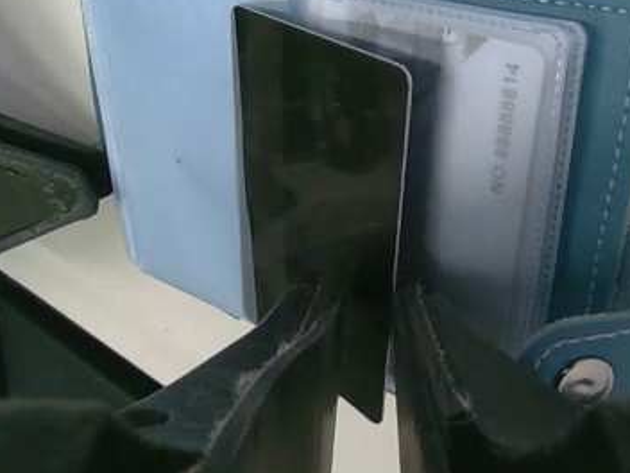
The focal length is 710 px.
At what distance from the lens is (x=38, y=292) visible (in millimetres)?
314

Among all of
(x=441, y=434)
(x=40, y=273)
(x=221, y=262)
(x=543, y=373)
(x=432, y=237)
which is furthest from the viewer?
(x=40, y=273)

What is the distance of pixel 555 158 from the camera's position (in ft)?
0.387

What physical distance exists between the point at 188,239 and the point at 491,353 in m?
0.120

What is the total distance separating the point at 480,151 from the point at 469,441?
0.075 metres

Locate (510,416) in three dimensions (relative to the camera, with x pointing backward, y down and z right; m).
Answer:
(-0.074, 0.019, 0.021)

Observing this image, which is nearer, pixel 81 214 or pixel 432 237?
pixel 432 237

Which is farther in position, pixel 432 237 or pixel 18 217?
pixel 18 217

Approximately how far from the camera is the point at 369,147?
0.452 ft

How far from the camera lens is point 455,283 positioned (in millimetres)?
142

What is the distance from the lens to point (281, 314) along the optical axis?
11.6 centimetres

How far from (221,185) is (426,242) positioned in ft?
0.198

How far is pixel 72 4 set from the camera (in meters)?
0.209

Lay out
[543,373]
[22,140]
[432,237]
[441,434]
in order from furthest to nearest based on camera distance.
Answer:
[22,140] → [432,237] → [543,373] → [441,434]

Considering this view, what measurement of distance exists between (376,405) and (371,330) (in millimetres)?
20

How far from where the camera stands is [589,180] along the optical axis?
0.389 ft

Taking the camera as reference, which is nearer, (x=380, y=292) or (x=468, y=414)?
(x=468, y=414)

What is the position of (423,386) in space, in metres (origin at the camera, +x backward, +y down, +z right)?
(-0.089, 0.019, 0.014)

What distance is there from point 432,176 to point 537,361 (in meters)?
0.044

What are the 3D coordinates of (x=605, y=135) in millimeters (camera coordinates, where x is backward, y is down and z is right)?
(-114, -17, 49)

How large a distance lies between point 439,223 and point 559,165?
2.9 cm

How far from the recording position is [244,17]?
148mm

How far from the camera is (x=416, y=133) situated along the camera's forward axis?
0.440 ft
